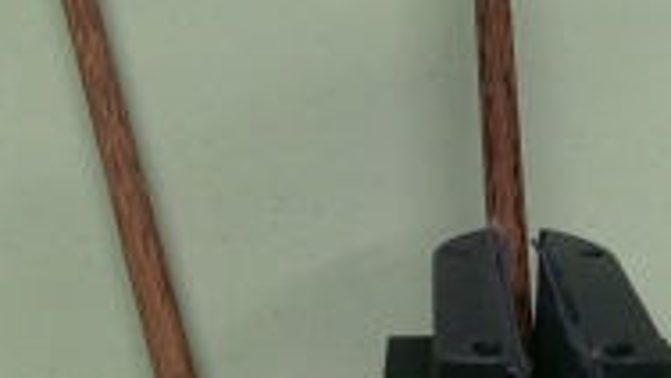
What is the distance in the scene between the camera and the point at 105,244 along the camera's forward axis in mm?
142

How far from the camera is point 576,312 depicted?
8.0 cm

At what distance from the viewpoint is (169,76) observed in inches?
6.35

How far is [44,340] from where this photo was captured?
133mm

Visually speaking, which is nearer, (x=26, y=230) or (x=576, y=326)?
(x=576, y=326)

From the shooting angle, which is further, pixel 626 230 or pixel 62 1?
pixel 62 1

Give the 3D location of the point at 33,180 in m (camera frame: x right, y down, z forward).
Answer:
(-0.054, -0.001, 0.151)

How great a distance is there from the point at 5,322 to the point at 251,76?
0.209 ft

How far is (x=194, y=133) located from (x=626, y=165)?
8.2 centimetres

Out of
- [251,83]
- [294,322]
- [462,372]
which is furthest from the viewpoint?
[251,83]

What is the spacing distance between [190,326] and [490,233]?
5.8 cm

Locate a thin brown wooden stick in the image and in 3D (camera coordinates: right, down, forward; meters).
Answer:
(497, 94), at (0.027, -0.016, 0.129)

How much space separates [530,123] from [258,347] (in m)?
0.067

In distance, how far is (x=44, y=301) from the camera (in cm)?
13.7

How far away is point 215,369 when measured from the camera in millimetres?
128

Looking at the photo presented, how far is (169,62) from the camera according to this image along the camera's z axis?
163mm

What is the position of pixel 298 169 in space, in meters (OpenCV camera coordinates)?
(-0.006, -0.003, 0.147)

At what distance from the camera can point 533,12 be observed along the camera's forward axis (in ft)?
0.535
